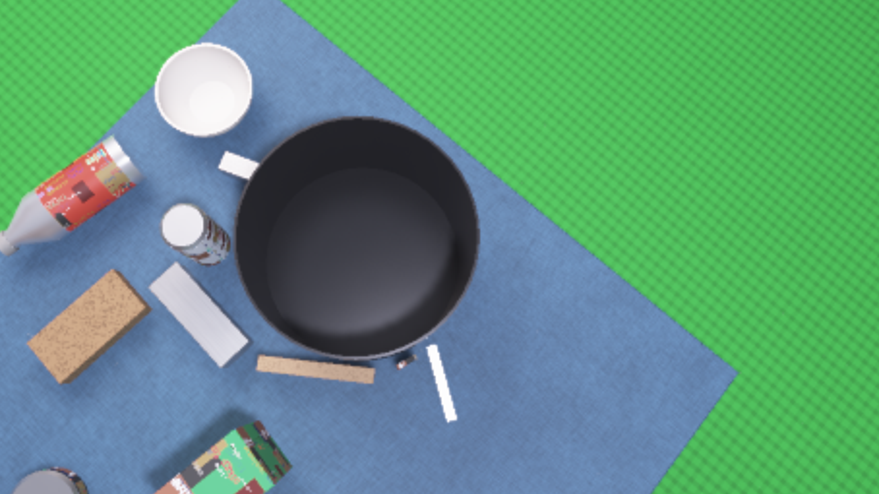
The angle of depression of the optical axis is 80°.
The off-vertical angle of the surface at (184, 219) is 90°.
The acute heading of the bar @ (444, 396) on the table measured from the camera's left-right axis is 74°.
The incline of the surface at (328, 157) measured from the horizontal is 89°.
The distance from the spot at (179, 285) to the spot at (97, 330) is 11.0cm.
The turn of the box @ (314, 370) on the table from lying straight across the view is 6°.
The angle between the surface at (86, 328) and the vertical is 90°.
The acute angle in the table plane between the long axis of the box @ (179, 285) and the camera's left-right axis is 45°.
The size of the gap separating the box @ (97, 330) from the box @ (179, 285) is 1.9cm.
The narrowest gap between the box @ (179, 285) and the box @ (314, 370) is 2.0cm.
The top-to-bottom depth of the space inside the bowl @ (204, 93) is 4.9cm.
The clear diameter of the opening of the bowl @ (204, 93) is 11.6cm.
